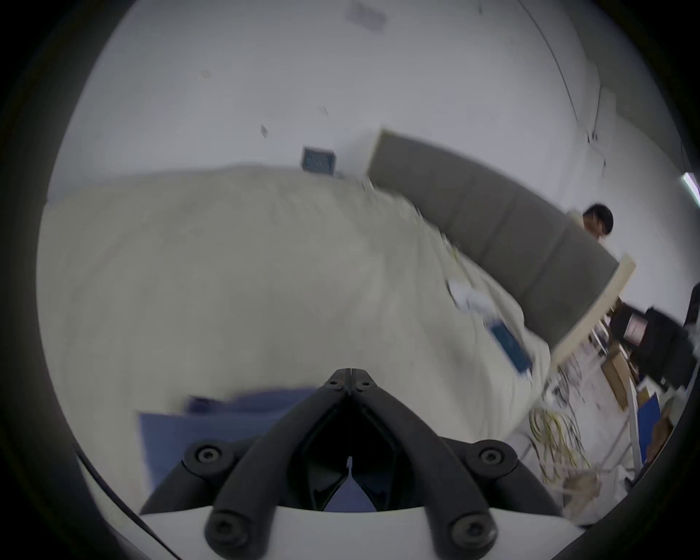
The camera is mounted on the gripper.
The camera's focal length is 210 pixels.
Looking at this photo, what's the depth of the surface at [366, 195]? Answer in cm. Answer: ~74.8 centimeters
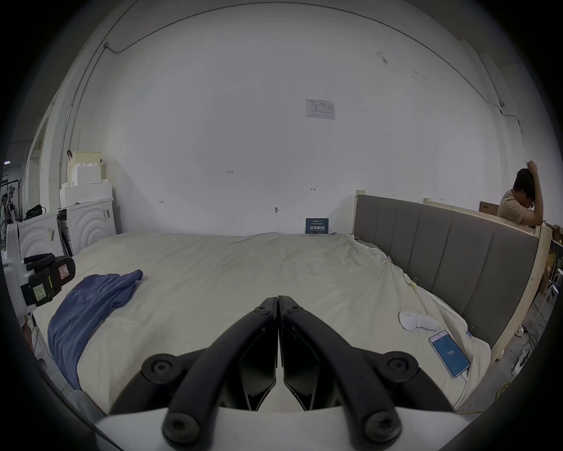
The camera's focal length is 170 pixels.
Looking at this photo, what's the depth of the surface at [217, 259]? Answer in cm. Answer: ~74.8 centimeters
